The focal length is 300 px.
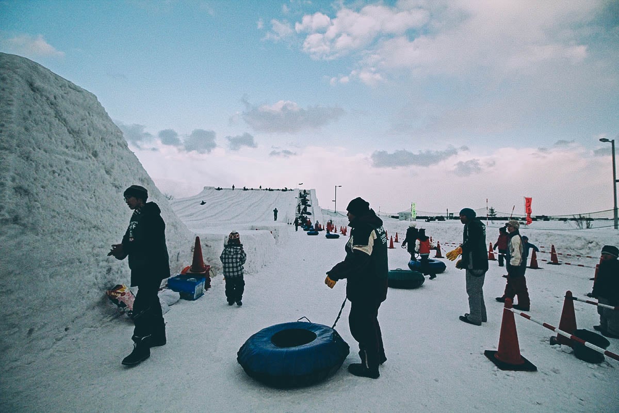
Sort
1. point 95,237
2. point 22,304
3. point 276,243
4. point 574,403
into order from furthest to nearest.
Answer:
point 276,243, point 95,237, point 22,304, point 574,403

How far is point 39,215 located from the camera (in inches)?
164

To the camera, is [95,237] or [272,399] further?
[95,237]

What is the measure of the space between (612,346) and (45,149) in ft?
29.5

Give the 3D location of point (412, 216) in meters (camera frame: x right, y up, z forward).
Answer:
(12.73, -1.18, 36.78)

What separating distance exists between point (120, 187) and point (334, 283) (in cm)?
505

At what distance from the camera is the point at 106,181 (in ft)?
18.8

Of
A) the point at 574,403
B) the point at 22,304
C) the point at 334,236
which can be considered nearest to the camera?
the point at 574,403

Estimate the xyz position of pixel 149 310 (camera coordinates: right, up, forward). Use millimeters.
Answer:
(-2139, -1381, 3973)

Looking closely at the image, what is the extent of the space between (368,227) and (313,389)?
1.89 meters

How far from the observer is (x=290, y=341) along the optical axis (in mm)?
4055

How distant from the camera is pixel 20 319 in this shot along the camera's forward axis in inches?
145

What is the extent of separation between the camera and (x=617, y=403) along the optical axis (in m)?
3.02

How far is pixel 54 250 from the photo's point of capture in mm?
4238

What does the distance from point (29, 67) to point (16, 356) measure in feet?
14.3

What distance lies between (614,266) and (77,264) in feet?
27.5

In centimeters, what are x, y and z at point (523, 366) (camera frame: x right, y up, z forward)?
(268, -200, 372)

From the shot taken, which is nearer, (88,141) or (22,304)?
(22,304)

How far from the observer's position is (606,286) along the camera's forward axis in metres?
4.76

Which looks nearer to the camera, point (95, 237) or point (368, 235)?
point (368, 235)

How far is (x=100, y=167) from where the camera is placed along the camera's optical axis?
18.9ft

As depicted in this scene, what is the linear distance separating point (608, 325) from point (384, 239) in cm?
433

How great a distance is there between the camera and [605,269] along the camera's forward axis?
479 cm
